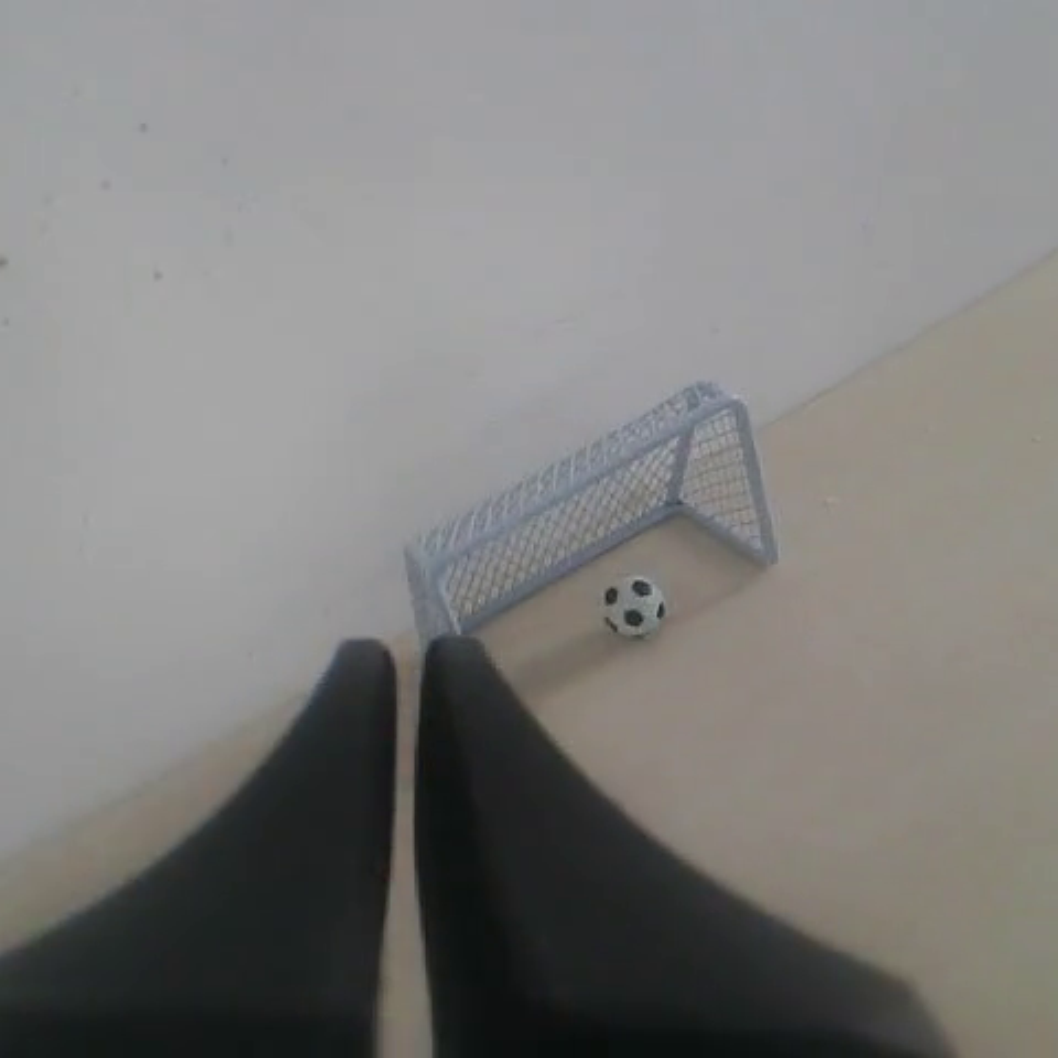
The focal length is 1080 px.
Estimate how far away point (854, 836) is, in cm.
48.1
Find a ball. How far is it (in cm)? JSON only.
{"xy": [635, 605], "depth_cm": 65.0}
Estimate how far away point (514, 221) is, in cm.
61.2
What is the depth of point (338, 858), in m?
0.072
